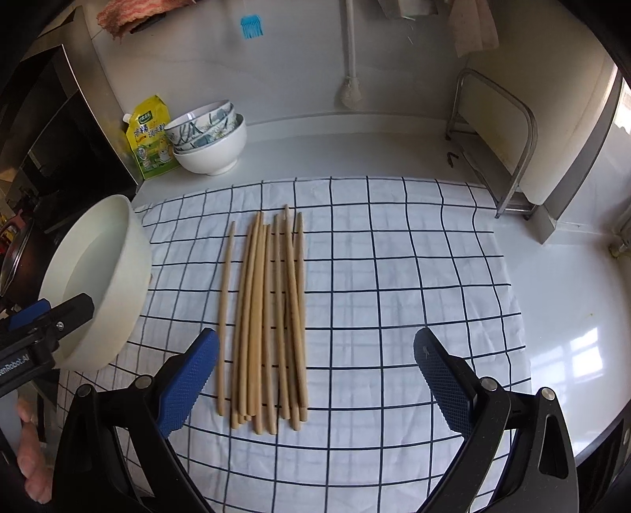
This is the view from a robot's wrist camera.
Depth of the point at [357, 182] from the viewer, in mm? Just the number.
285
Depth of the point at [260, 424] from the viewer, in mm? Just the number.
182
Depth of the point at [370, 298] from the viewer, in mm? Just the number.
238
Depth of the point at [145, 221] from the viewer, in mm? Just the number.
337
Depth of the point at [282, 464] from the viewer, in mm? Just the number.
164
